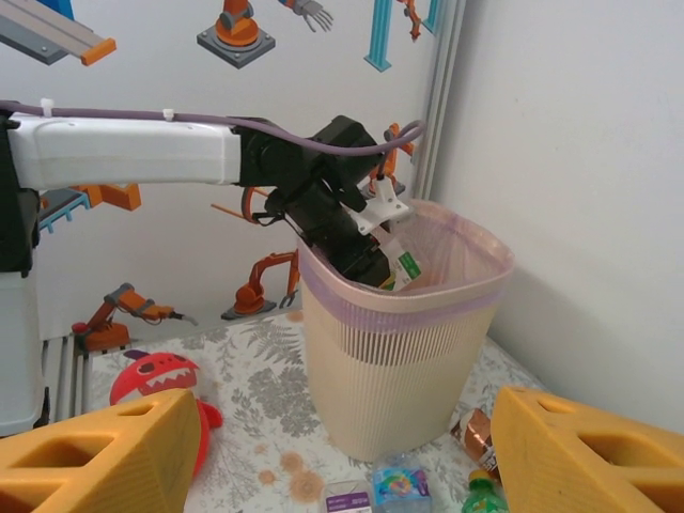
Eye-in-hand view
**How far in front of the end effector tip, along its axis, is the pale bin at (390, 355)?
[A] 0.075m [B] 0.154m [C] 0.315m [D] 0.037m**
[C] 0.315m

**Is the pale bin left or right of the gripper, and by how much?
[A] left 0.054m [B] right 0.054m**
[B] right 0.054m

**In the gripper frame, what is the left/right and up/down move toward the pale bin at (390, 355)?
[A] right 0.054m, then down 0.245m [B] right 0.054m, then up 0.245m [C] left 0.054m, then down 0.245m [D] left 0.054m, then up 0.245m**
[A] right 0.054m, then down 0.245m

